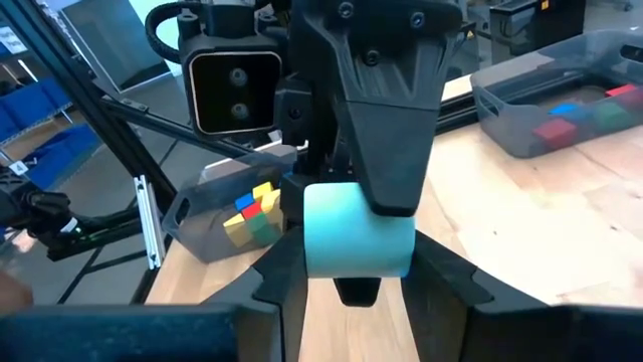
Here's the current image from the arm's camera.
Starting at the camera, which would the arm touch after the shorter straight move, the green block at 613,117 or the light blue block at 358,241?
the light blue block
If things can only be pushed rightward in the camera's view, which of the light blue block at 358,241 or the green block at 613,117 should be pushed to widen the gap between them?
the green block
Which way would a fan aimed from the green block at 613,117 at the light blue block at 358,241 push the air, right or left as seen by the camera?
left
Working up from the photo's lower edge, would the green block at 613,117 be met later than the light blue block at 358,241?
yes
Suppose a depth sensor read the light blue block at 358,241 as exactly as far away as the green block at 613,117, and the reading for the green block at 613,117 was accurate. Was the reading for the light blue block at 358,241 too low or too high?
too high
